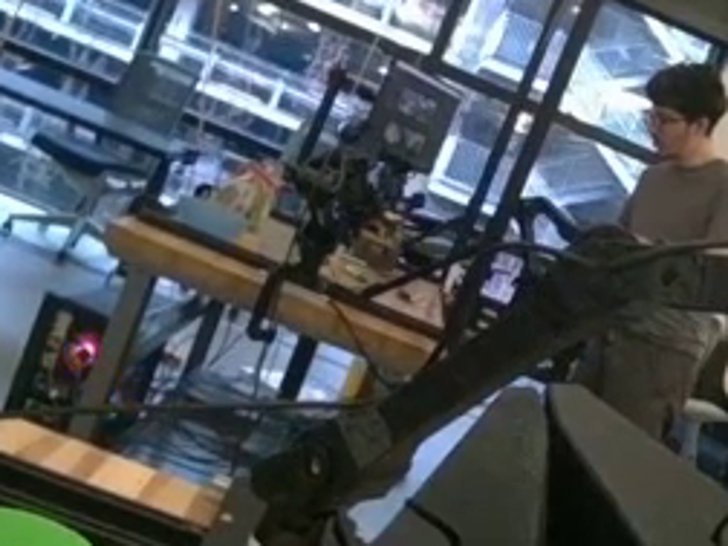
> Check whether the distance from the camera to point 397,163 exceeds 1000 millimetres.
Yes
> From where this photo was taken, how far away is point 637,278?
58.8 centimetres
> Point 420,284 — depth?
226.5 centimetres
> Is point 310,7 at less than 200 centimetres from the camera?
No
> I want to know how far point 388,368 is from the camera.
205.5 centimetres
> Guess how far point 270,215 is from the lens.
230.9 centimetres
